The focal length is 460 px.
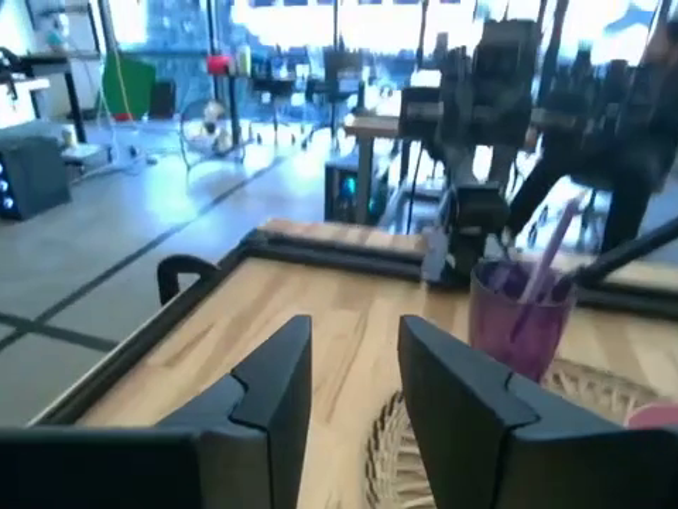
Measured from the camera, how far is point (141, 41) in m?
4.901

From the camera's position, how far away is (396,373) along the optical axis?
554 mm

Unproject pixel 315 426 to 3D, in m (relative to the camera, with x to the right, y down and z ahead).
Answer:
(-0.025, 0.179, 0.475)

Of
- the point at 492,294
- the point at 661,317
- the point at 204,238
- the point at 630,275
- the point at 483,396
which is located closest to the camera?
the point at 483,396

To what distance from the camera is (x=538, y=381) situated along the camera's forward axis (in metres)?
0.436

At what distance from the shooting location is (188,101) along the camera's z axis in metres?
5.143

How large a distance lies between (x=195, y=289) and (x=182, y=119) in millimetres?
4995

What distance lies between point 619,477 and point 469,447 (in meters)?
0.031

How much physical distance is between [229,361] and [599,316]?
527mm

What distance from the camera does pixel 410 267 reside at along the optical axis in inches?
30.24

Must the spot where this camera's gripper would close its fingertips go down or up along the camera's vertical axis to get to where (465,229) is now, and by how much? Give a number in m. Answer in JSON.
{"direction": "up", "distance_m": 0.057}

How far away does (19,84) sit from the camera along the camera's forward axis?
3.516m

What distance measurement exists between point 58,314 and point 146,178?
2.467 meters

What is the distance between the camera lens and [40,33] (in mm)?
4058

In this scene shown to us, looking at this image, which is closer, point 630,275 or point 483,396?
point 483,396

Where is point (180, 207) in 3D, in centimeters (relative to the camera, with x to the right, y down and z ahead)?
(-131.3, -39.0, 371.1)

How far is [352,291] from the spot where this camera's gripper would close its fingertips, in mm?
617

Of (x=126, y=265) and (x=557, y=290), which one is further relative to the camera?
(x=126, y=265)

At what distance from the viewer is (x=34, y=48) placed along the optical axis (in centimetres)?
403.5

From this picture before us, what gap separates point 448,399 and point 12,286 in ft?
9.989

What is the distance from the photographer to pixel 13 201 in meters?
3.287

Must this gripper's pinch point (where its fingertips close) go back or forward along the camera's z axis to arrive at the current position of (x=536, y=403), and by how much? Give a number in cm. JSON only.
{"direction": "back", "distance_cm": 4.4}

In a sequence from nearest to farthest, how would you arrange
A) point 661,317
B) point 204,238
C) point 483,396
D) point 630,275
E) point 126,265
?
1. point 483,396
2. point 661,317
3. point 630,275
4. point 126,265
5. point 204,238

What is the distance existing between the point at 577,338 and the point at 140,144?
548.2 cm

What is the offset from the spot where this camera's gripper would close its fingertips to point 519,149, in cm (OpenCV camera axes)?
(19.5, -13.7, 40.9)

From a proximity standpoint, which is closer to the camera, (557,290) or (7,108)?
(557,290)

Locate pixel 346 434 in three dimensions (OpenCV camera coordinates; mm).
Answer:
(7, 185, 467)
